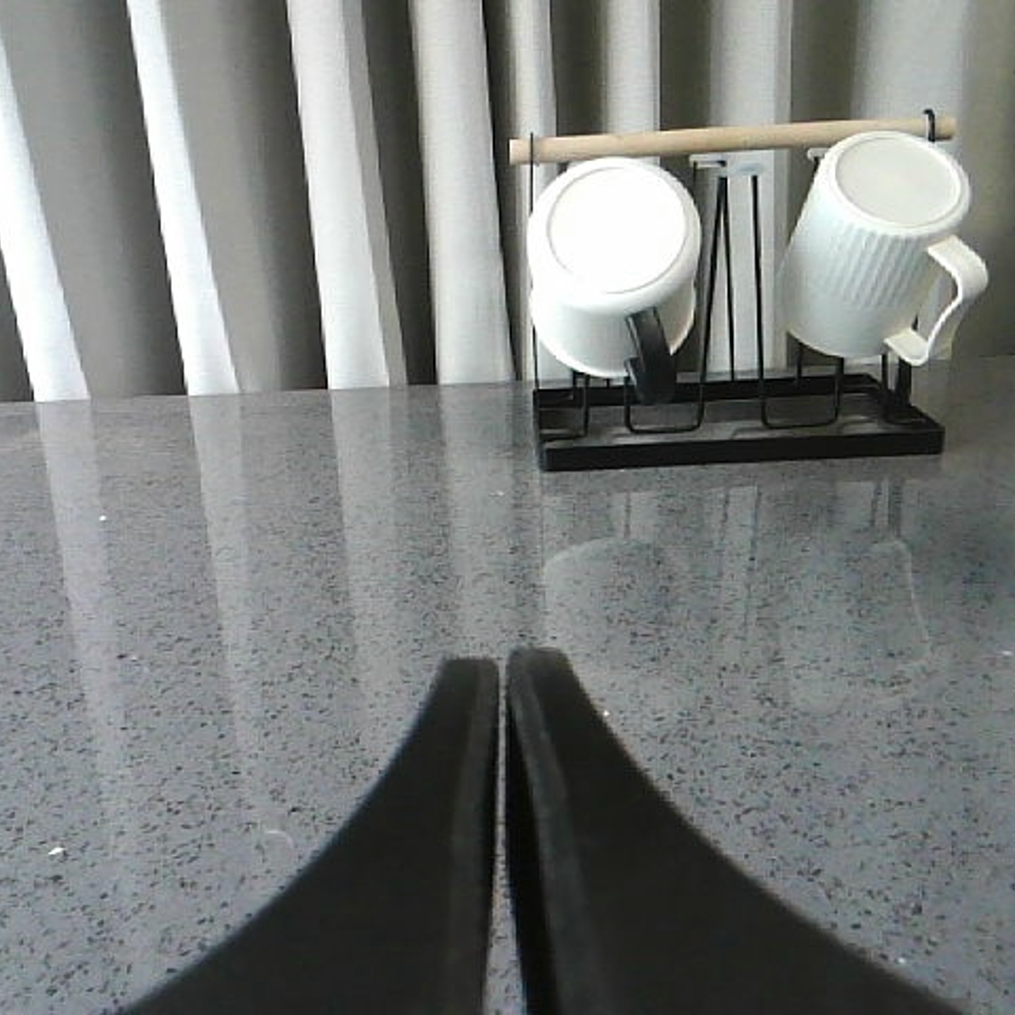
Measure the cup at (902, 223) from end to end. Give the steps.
Real size ≈ 11.3 cm
Endpoints: (852, 356), (933, 144)
Apparent size = √((933 - 852)² + (356 - 144)²) = 227 px
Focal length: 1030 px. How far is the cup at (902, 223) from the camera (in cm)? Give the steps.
Distance = focal length × real size / apparent size = 1030 × 11.3 / 227 = 51.3 cm
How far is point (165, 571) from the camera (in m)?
0.472
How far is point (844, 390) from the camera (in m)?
0.667
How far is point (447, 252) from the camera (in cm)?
73.4
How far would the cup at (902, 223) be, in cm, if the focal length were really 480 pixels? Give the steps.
Distance = focal length × real size / apparent size = 480 × 11.3 / 227 = 23.9 cm
